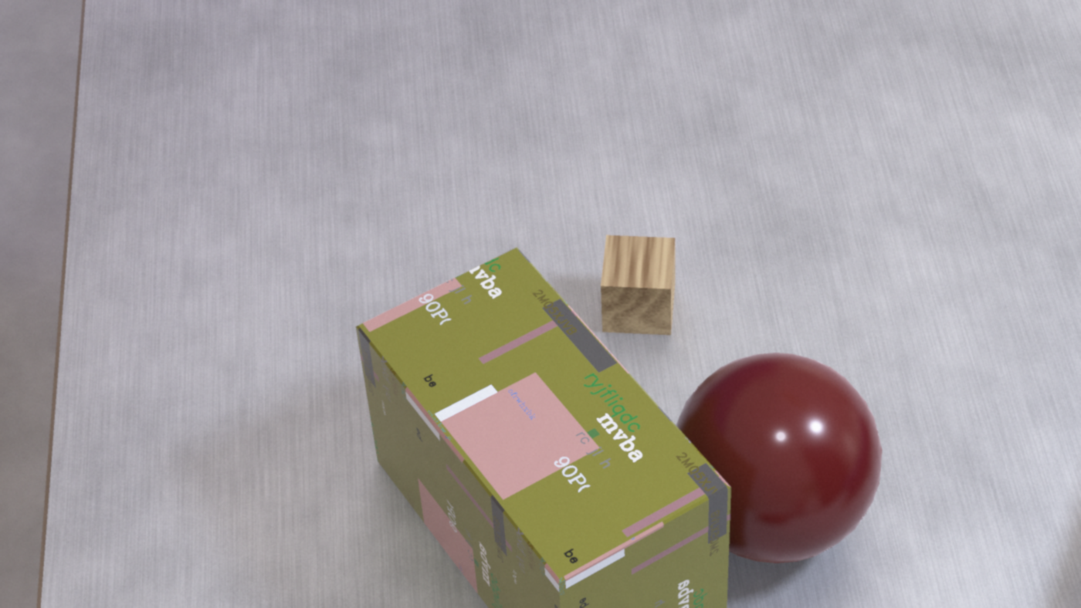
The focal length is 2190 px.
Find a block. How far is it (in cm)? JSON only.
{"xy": [638, 285], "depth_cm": 81.2}
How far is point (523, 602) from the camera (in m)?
0.709
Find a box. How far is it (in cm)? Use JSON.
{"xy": [540, 450], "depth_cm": 69.9}
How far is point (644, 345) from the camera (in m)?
0.826
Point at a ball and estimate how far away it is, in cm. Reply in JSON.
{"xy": [786, 453], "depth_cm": 70.8}
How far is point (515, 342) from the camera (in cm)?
73.0
